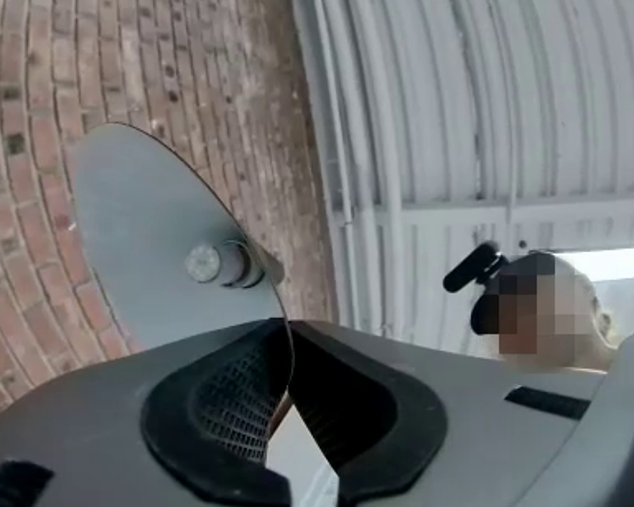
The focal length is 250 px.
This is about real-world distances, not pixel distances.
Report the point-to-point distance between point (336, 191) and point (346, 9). My estimate is 1.14 meters.
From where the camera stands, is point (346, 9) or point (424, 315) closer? Point (346, 9) is closer.
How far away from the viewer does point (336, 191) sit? Close to 1.58 meters.
